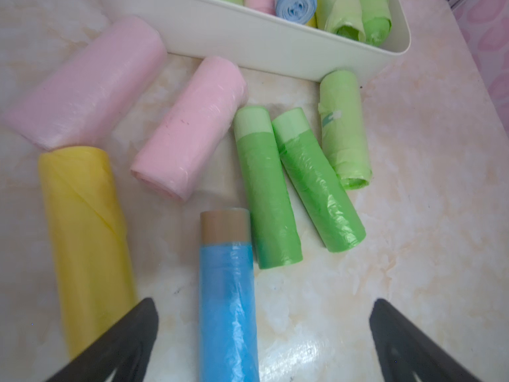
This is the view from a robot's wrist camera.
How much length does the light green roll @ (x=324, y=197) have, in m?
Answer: 0.143 metres
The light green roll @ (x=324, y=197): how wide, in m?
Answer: 0.042 metres
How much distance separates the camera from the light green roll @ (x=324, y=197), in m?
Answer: 0.223 metres
